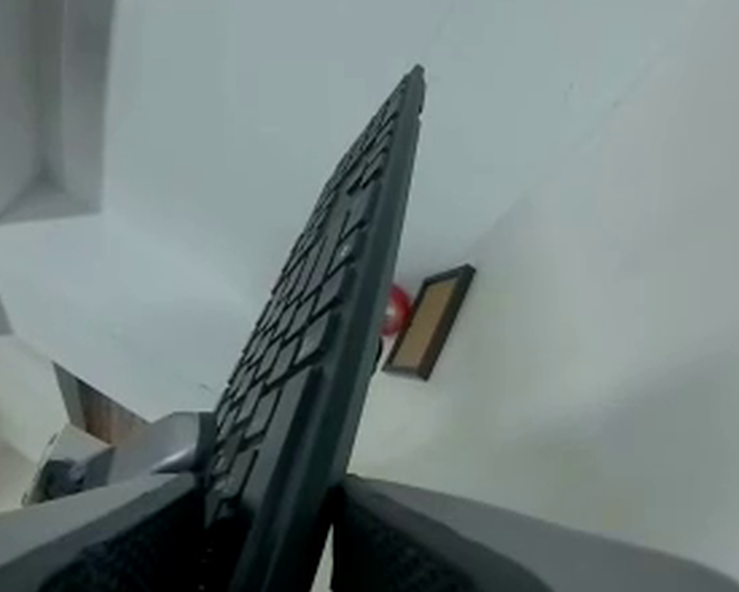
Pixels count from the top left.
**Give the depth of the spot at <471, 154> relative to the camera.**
47.3 cm from the camera.

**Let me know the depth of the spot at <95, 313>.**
Its depth is about 64.2 cm.

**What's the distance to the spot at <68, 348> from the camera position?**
The camera is 68.8 cm from the spot at <68, 348>.

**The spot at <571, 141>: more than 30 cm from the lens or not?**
Yes

